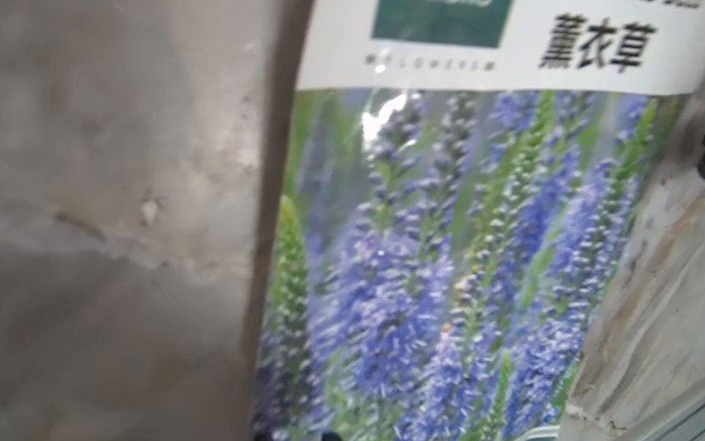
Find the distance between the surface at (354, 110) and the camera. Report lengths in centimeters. 7.9 cm
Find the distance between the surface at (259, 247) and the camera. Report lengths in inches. 3.3 in
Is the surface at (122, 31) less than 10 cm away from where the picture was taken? yes
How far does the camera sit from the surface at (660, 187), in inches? 5.8 in
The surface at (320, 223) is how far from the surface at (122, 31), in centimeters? 4.2 cm
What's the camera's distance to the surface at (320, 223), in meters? 0.086 m
